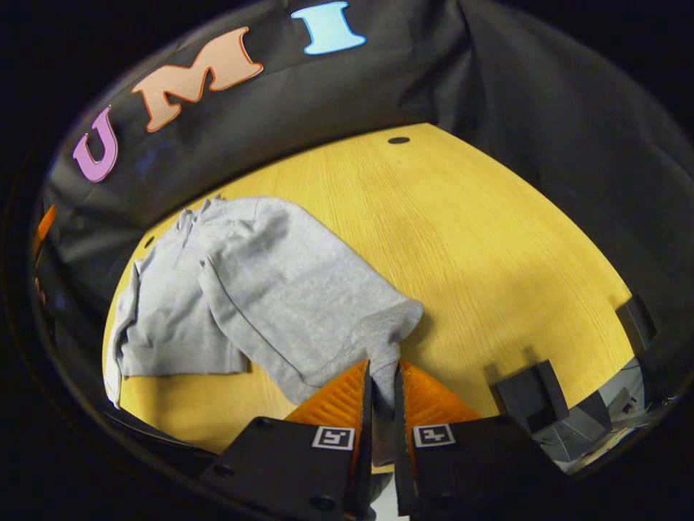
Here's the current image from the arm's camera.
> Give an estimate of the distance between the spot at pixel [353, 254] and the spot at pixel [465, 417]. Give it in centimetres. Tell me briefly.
That's roughly 22.7 cm.
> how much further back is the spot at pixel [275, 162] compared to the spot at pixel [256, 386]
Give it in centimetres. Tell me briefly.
Just about 42.2 cm.
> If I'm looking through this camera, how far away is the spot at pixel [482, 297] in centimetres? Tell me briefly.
The camera is 19.7 cm from the spot at pixel [482, 297].
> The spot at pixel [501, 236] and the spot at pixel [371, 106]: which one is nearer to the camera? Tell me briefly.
The spot at pixel [501, 236], by the look of it.
